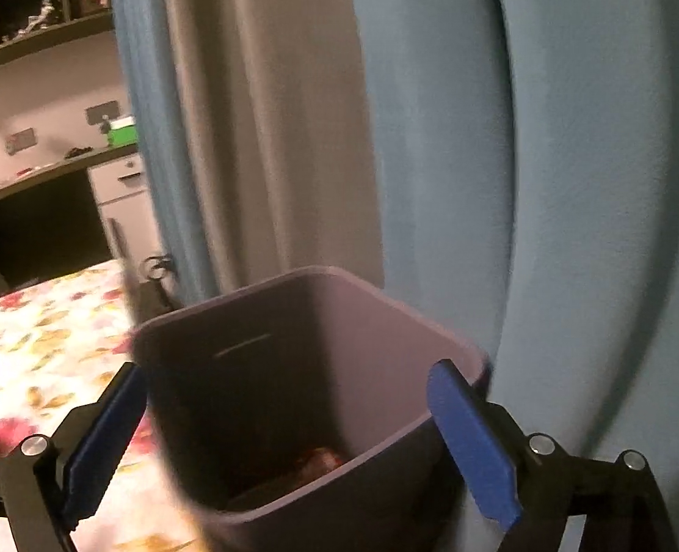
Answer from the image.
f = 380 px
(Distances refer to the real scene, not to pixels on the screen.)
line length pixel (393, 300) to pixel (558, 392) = 0.179 metres.
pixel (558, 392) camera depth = 0.193 metres.
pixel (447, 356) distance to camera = 0.288 metres.
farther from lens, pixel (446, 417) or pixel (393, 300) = Pixel (393, 300).
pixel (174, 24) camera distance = 0.335 metres.
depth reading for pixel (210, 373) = 0.371 metres.
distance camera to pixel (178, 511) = 0.196 metres.
